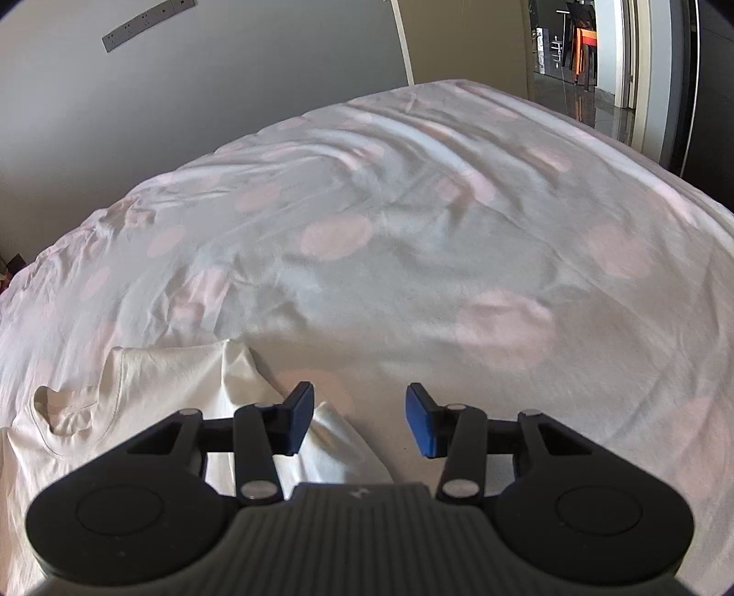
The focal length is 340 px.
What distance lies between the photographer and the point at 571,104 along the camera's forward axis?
1911 millimetres

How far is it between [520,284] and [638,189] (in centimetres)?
25.3

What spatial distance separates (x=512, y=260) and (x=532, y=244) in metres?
0.030

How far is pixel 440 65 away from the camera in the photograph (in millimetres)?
1185

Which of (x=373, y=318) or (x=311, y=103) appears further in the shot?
(x=311, y=103)

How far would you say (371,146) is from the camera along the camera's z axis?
0.462m

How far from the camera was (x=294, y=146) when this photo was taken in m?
0.544

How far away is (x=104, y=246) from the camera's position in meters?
0.504

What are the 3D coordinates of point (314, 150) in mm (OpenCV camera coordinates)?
(-77, -255, 504)

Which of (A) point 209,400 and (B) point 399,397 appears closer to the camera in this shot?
(B) point 399,397

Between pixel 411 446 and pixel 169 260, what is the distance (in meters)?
0.371

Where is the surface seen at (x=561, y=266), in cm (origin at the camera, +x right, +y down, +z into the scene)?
(16.5, -3.6, 24.8)

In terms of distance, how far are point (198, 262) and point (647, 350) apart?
17.47 inches

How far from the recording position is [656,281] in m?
0.215

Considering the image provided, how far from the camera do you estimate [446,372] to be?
213mm

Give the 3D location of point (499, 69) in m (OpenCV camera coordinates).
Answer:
(0.676, -1.180, 1.281)

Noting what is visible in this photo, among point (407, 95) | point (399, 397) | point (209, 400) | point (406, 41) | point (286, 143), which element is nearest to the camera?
point (399, 397)

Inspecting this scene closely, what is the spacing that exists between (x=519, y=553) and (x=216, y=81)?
156.4cm

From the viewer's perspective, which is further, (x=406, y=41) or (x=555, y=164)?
(x=406, y=41)

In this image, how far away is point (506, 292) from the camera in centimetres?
24.4

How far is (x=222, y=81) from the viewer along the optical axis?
1.096 metres

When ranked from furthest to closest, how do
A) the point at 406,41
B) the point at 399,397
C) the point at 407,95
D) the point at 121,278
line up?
1. the point at 406,41
2. the point at 407,95
3. the point at 121,278
4. the point at 399,397

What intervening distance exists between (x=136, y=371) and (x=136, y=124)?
4.601ft
